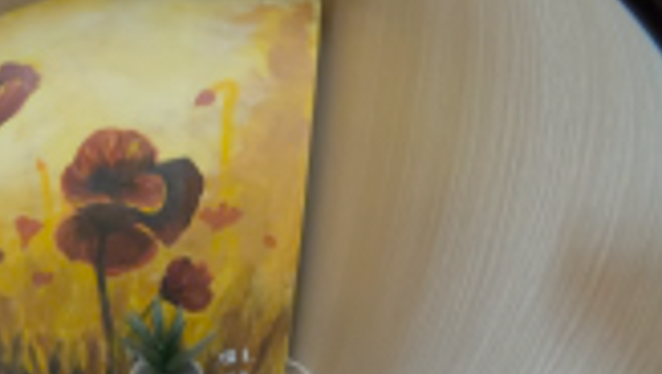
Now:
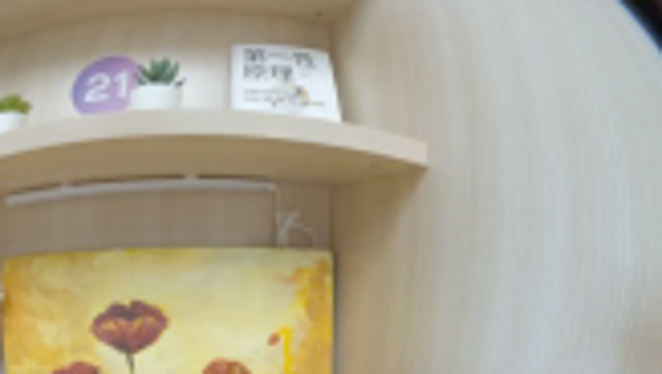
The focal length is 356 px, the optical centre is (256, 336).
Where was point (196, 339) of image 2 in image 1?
[75, 100]
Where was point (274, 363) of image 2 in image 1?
[201, 137]
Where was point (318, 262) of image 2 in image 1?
[297, 4]
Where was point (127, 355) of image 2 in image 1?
out of view
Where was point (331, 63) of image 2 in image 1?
out of view
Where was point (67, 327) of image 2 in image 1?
out of view
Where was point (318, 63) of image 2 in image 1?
out of view
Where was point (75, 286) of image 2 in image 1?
out of view
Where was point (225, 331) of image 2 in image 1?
[122, 84]
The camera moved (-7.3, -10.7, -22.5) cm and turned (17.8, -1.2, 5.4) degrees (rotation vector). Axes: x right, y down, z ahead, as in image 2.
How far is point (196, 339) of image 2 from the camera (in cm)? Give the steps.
Match in image 1: (75, 100)
Lens distortion: too large to triangulate
Estimated depth ≈ 48.4 cm
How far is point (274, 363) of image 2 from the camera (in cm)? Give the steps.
Match in image 1: (201, 137)
Lens distortion: too large to triangulate
Estimated depth ≈ 50.7 cm
